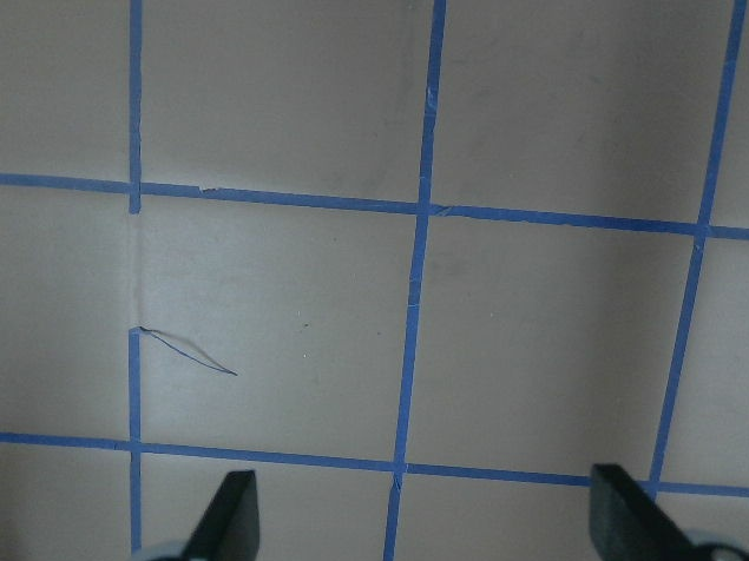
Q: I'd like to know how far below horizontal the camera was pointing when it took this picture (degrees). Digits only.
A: 79
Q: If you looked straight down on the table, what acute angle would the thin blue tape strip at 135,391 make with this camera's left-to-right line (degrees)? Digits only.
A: 86
